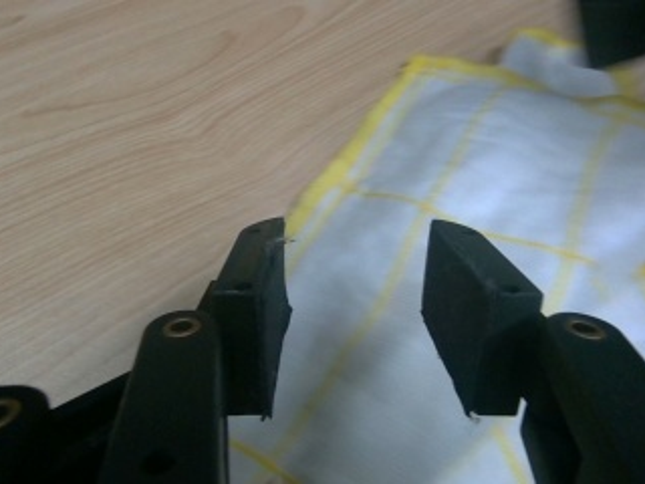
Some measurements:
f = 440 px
Is the camera more than 4 inches away from the cloth @ <533, 172>? (yes/no)
Yes
Is the camera more than 5 inches away from the spot at pixel <37, 194>? (yes/no)
Yes
Is the camera more than 7 inches away from the spot at pixel <551, 41>? (yes/no)
Yes
Is the camera more than 2.7 inches away from the spot at pixel <202, 230>? (yes/no)
Yes
Is the camera more than 12 inches away from the spot at pixel <297, 456>? (yes/no)
No
Is the camera more than 20 inches away from the spot at pixel <446, 97>? (yes/no)
No
Estimate the distance that separates the spot at pixel <297, 456> and the cloth @ <533, 172>. Give it in inches. Digits only.
5.8
